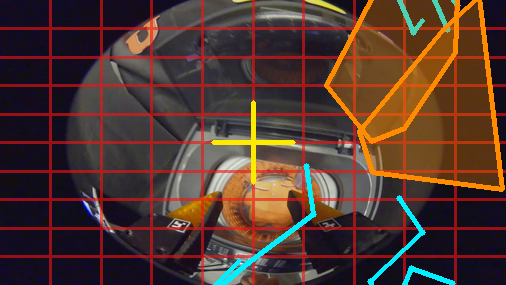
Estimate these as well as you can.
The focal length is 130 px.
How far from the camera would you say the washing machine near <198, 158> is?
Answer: Roughly 23.1 cm
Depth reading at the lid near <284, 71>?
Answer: Roughly 13.2 cm
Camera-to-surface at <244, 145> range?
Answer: Roughly 21.6 cm
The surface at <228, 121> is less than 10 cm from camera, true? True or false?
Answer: False
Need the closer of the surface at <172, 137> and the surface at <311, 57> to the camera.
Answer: The surface at <311, 57>
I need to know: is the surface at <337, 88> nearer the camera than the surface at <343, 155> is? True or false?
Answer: True
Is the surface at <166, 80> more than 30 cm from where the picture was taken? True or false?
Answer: True
